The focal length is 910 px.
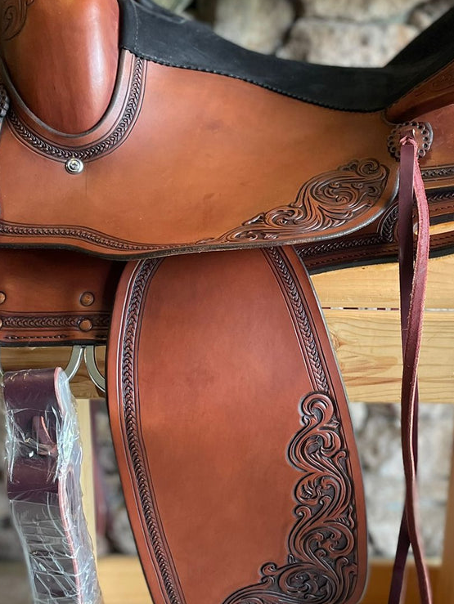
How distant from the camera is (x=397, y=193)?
0.78m

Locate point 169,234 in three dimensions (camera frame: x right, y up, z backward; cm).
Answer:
(-5, 6, -76)

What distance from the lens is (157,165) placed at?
821 mm

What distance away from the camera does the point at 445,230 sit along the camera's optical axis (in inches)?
32.2

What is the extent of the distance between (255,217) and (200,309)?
0.31 feet

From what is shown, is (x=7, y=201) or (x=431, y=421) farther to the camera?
(x=431, y=421)

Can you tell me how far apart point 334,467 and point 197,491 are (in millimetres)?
118

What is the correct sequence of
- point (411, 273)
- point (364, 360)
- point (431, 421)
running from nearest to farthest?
1. point (411, 273)
2. point (364, 360)
3. point (431, 421)

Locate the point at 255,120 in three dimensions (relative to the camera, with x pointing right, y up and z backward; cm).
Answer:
(3, 17, -86)

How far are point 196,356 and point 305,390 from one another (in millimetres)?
96

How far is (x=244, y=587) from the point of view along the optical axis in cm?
78

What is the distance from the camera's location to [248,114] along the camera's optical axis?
86cm

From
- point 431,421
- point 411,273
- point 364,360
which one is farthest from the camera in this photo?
point 431,421

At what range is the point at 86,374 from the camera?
2.79 feet

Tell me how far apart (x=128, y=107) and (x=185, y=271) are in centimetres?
16

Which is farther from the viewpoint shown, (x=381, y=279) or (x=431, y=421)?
(x=431, y=421)

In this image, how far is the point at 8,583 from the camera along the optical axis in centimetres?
172

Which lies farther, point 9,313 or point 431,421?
point 431,421

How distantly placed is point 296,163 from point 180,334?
0.19 meters

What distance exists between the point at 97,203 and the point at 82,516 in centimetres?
28

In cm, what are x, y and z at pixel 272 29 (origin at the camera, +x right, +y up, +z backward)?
(8, 45, -148)

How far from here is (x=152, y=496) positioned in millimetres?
773

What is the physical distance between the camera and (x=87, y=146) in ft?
2.71
